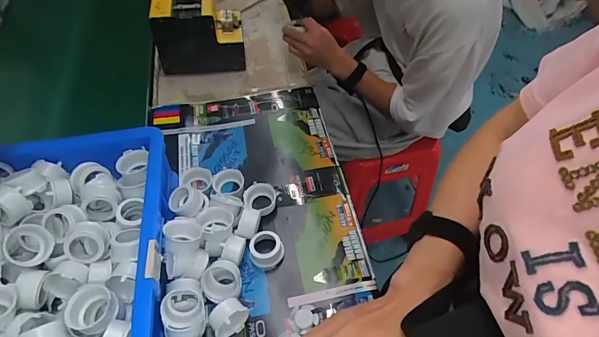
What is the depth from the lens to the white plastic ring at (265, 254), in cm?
58.7
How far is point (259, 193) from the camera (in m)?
0.629
